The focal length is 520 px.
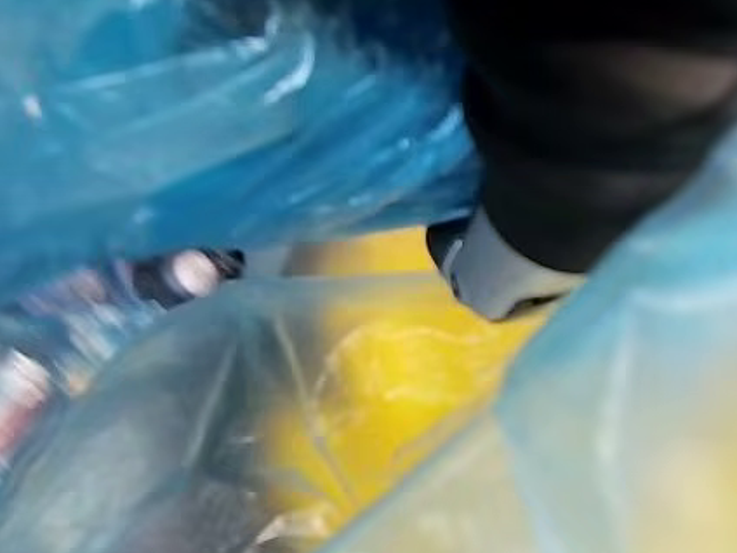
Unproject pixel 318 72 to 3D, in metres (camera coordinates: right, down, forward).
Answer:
(-0.007, -0.029, 0.074)

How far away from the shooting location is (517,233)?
0.085 meters

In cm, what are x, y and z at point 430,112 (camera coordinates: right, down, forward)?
(1.0, -2.5, 8.0)

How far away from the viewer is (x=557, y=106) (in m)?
0.059

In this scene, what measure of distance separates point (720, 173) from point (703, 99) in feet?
0.466

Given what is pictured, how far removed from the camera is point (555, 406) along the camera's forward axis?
15.2cm

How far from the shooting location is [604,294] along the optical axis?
0.161 meters

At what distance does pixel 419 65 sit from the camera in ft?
0.240

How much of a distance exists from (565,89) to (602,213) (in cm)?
2.4

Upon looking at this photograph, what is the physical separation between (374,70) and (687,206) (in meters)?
0.138

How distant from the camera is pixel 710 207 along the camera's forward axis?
172 mm

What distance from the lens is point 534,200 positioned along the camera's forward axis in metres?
0.079

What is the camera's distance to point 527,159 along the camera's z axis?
0.073 meters

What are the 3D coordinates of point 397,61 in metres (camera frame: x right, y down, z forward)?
(0.004, -0.030, 0.073)

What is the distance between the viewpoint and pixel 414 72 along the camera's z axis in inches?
2.93
